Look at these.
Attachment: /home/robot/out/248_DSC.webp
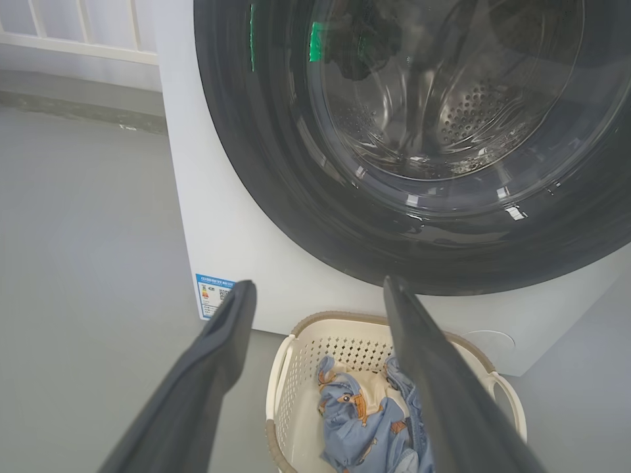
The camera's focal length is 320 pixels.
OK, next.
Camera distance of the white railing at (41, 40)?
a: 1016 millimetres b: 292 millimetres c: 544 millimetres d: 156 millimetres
a
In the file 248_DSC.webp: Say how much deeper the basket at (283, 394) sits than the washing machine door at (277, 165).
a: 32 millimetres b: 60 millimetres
b
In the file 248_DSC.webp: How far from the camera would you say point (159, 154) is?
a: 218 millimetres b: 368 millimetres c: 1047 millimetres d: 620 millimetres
c
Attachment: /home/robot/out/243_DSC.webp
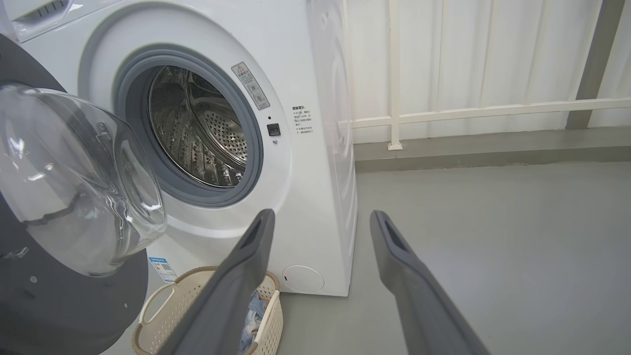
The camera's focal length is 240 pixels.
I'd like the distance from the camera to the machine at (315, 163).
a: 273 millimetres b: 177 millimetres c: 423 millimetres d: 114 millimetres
c
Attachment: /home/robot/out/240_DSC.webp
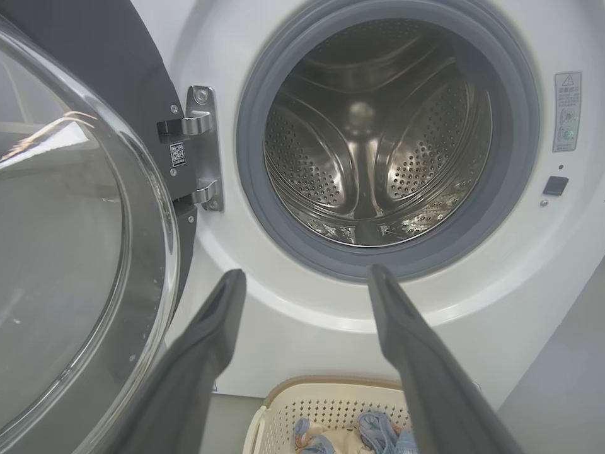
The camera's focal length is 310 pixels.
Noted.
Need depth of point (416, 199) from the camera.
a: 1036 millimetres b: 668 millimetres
b
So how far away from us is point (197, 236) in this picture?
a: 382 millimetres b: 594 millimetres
a
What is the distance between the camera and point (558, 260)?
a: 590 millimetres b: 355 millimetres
b
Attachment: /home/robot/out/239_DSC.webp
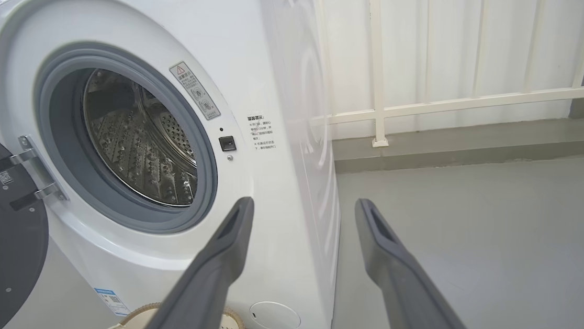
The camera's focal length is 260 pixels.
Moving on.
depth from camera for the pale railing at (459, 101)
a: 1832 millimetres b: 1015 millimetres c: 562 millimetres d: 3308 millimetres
b
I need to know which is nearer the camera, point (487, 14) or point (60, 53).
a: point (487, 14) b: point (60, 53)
b
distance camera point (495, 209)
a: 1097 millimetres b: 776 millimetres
b
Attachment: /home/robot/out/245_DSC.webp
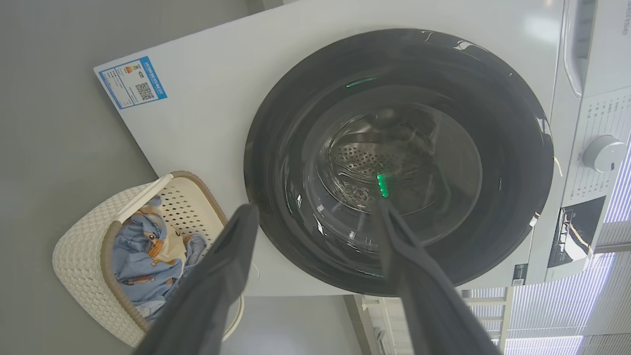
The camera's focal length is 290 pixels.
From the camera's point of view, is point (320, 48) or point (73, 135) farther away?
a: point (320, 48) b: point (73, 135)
b
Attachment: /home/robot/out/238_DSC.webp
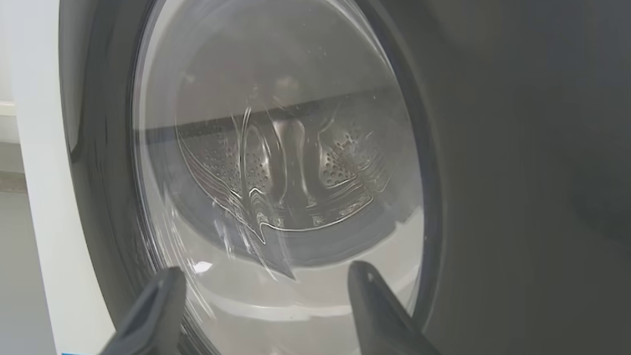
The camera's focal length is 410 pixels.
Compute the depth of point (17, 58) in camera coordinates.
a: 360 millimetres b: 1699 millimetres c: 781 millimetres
a
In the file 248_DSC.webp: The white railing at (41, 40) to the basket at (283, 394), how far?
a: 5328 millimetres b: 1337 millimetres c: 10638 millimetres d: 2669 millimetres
b
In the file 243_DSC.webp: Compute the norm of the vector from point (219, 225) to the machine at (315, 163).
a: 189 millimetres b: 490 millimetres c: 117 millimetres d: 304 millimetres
d
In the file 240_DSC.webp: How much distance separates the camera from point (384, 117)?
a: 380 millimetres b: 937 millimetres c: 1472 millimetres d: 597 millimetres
d
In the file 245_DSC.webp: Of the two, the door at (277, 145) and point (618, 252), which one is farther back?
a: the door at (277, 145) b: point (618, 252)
b
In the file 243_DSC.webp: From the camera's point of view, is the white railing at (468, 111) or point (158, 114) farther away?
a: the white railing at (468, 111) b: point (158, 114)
a
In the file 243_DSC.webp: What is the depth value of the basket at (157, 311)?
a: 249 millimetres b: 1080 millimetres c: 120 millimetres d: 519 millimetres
d
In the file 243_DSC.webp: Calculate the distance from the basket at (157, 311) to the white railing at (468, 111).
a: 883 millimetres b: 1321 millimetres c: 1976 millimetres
b
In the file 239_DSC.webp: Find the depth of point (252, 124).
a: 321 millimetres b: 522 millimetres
a
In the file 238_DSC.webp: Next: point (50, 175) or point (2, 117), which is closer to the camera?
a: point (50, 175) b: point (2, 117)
a
